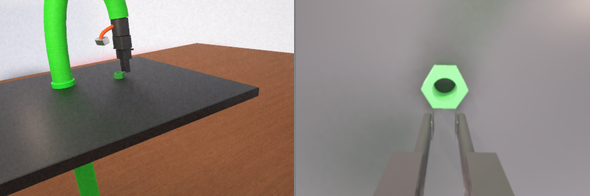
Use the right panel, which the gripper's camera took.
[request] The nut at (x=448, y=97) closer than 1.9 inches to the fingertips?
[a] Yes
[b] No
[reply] a
